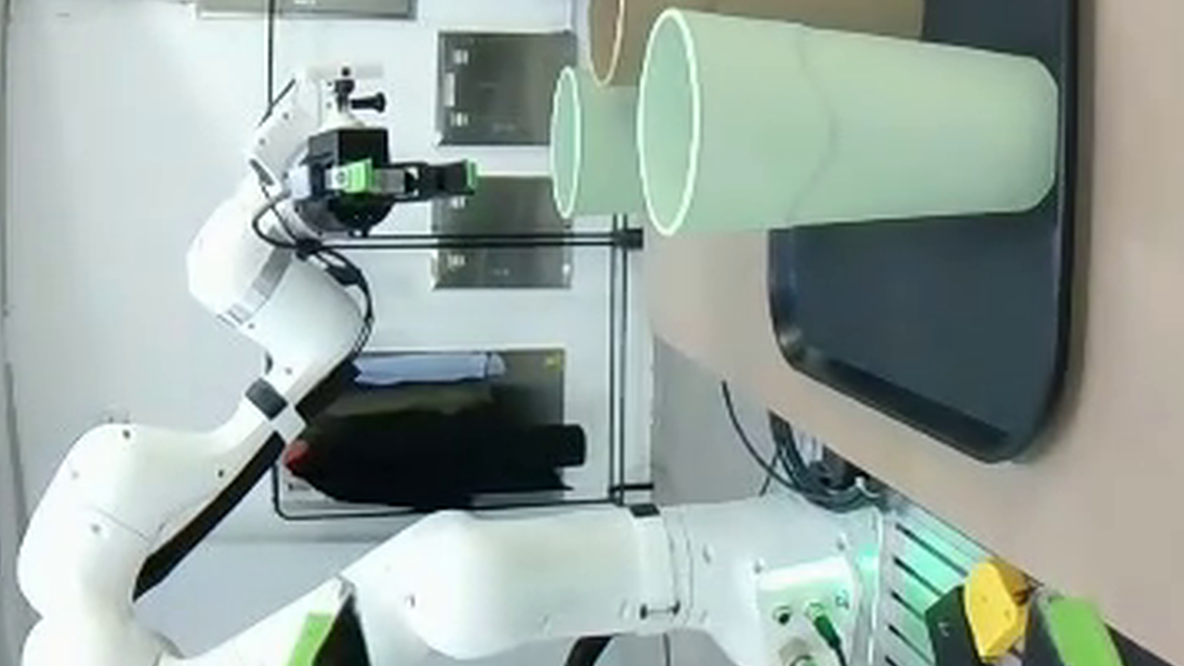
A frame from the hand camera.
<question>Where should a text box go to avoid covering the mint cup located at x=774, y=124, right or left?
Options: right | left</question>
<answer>left</answer>
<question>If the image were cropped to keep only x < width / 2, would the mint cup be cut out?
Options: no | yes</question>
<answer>yes</answer>
